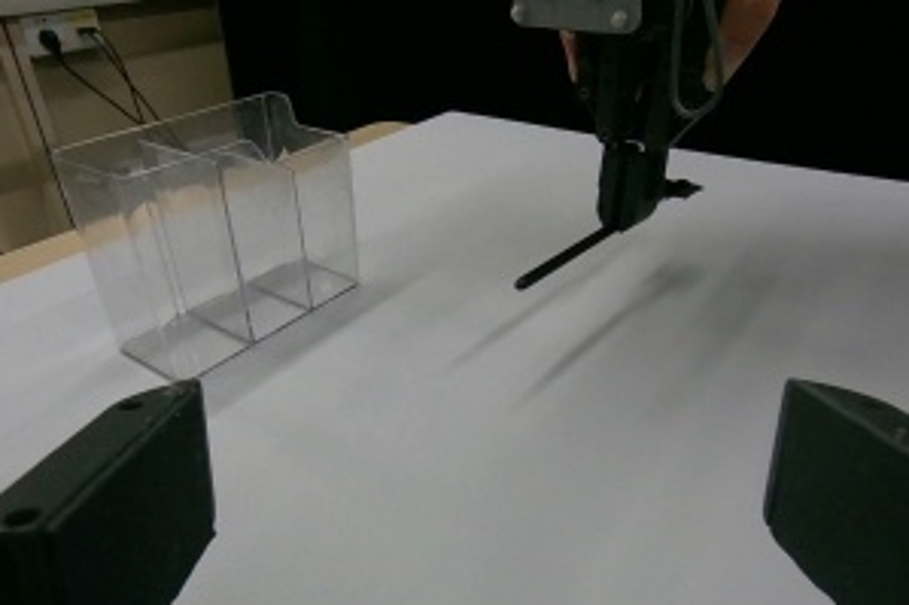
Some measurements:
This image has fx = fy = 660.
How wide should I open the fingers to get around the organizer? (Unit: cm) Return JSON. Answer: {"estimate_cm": 13.2}
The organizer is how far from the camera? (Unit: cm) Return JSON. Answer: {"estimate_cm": 28.1}
